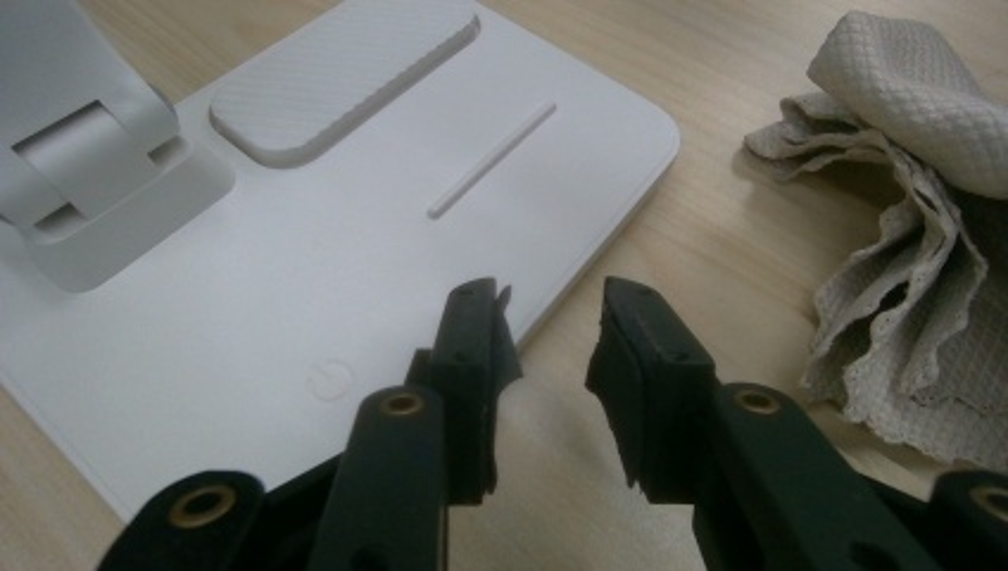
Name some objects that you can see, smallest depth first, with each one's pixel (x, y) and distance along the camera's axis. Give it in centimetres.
1. white plastic stand: [98, 167]; 10.9 cm
2. white plastic stand: [250, 339]; 11.7 cm
3. beige cloth: [911, 339]; 12.3 cm

